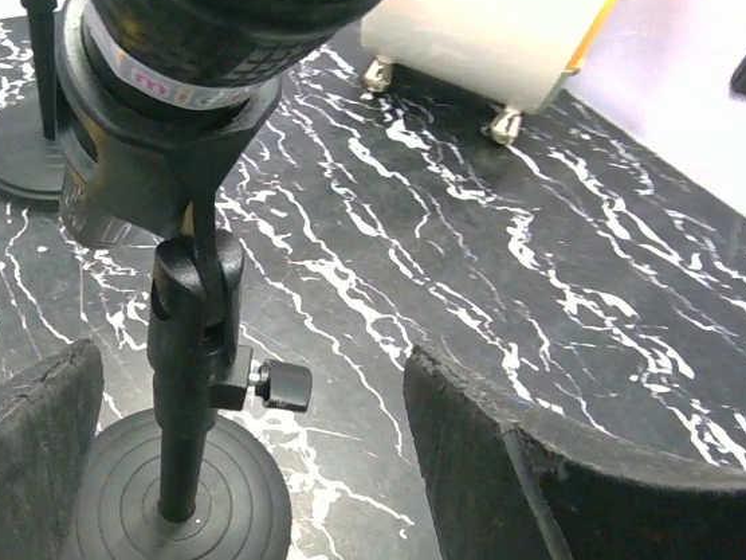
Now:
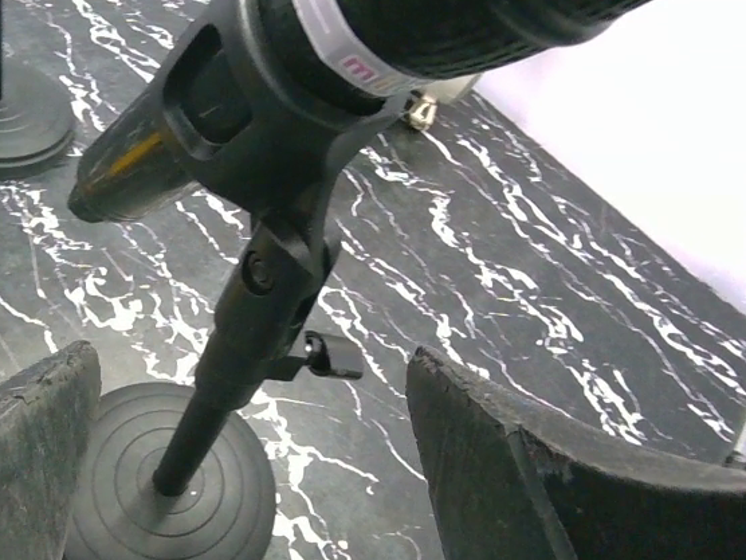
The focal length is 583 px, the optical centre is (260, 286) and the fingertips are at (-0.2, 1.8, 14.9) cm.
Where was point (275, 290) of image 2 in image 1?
[175, 316]
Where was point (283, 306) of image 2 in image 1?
[190, 332]
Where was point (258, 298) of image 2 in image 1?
[163, 324]
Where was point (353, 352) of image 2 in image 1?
[301, 382]
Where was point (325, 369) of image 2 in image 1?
[267, 399]
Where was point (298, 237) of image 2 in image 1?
[188, 260]
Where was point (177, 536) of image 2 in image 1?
out of view
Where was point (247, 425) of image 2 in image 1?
[268, 454]
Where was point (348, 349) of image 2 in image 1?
[296, 379]
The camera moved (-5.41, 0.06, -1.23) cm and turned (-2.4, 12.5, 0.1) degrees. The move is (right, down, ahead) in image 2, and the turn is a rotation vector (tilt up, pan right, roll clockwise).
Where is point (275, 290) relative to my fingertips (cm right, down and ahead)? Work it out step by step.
Same point in image 1: (175, 316)
Lens distortion: small
Corrected for the turn = (175, 316) rotated by (2.4, -12.5, -0.1) degrees = (39, 293)
Parallax in x = 39 − 275 = -236 px
Pixels from centre = 39 − 260 = -221 px
Depth = (focal length × move right − pixels from centre × move ahead) ÷ parallax = (583 × (-5.41) − (-221) × (-1.23)) ÷ (-236) = (-3154.03 − 271.83) ÷ (-236) = -3425.86 ÷ (-236) = 14.5 cm
Right of the camera = (x − centre x) × depth ÷ focal length = (275 − 260) × 14.5 ÷ 583 = 0.4 cm
Down from the camera = (y − centre y) × depth ÷ focal length = (290 − 286) × 14.5 ÷ 583 = 0.1 cm
Offset = (right, down, depth) − fingertips = (0.4, 0.1, 14.5) − (-0.2, 1.8, 14.9) = (0.6, -1.7, -0.4) cm
Would the fingertips close on that exact spot? maybe
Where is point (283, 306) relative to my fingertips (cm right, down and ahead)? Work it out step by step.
Same point in image 1: (190, 332)
Lens distortion: small
Corrected for the turn = (190, 332) rotated by (2.4, -12.5, -0.1) degrees = (56, 309)
Parallax in x = 56 − 283 = -227 px
Pixels from centre = 56 − 260 = -204 px
Depth = (focal length × move right − pixels from centre × move ahead) ÷ parallax = (583 × (-5.41) − (-204) × (-1.23)) ÷ (-227) = (-3154.03 − 250.92) ÷ (-227) = -3404.95 ÷ (-227) = 15.0 cm
Right of the camera = (x − centre x) × depth ÷ focal length = (283 − 260) × 15.0 ÷ 583 = 0.6 cm
Down from the camera = (y − centre y) × depth ÷ focal length = (306 − 286) × 15.0 ÷ 583 = 0.5 cm
Offset = (right, down, depth) − fingertips = (0.6, 0.5, 15.0) − (-0.2, 1.8, 14.9) = (0.8, -1.3, 0.1) cm
Would the fingertips close on that exact spot? maybe
